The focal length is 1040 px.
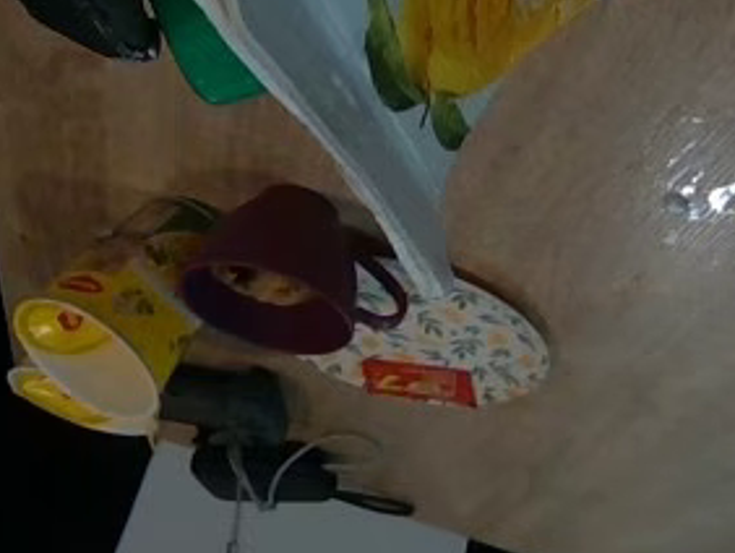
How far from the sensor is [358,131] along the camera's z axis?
12.6cm

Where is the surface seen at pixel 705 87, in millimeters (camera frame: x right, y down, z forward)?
(127, -71, 383)

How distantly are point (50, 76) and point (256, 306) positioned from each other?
0.152 metres

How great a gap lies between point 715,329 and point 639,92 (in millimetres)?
188

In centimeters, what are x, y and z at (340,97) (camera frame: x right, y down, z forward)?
(-0.3, -2.1, 12.1)

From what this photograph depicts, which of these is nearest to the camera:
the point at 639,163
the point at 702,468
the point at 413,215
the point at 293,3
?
the point at 293,3

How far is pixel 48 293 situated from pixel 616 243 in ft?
0.902

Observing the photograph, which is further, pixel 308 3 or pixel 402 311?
pixel 402 311

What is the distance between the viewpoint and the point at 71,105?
1.681 ft

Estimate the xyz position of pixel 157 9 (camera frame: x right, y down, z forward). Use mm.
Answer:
(-24, -31, 116)

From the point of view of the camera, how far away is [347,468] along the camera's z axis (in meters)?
0.860

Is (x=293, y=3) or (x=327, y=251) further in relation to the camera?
(x=327, y=251)

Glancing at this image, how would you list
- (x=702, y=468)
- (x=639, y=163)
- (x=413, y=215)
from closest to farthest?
1. (x=413, y=215)
2. (x=639, y=163)
3. (x=702, y=468)

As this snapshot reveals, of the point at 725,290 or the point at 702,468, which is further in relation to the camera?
the point at 702,468

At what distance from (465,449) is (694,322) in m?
0.275

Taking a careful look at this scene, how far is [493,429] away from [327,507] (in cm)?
26.3

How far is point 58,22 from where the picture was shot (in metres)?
0.096

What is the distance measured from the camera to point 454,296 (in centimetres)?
54.7

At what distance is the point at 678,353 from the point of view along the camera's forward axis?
56.8 centimetres

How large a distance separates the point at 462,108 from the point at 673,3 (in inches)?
9.21

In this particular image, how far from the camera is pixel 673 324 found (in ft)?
1.787

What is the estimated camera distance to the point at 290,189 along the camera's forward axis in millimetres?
517

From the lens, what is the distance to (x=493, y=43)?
5.76 inches
